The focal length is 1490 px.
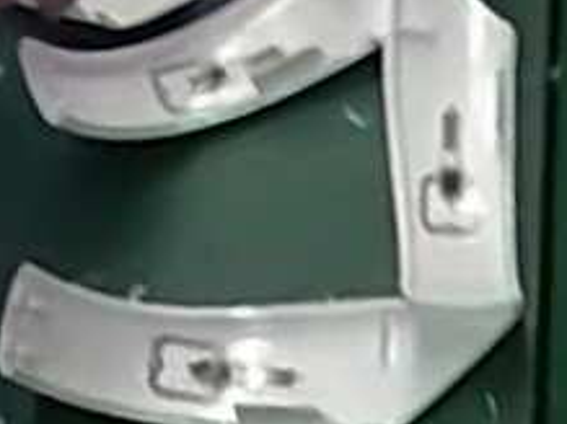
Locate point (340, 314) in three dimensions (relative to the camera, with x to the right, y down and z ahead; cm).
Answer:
(2.2, 3.9, 56.7)

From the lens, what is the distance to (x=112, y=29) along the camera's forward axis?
61.4 centimetres

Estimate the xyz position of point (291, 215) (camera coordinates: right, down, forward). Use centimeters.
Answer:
(0.3, 0.1, 59.5)

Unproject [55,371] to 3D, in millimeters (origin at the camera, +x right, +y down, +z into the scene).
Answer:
(-81, 56, 538)

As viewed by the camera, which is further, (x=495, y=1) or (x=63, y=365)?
(x=495, y=1)

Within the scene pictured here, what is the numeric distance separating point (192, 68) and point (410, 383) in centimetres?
16.4

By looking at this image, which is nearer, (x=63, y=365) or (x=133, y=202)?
(x=63, y=365)

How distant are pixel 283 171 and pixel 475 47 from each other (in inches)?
3.70

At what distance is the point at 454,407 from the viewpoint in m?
0.559

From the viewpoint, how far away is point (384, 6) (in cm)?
60.8

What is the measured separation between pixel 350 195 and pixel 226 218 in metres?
0.050

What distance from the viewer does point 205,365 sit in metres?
0.572

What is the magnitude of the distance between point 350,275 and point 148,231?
82 millimetres

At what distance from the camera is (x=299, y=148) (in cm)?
60.3

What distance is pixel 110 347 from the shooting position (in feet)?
1.830

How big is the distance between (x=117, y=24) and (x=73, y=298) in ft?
0.413

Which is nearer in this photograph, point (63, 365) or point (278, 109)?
point (63, 365)

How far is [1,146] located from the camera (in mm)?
616

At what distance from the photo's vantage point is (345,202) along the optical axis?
0.593m

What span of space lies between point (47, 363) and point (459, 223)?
0.168 metres

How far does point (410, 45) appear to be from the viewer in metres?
0.609
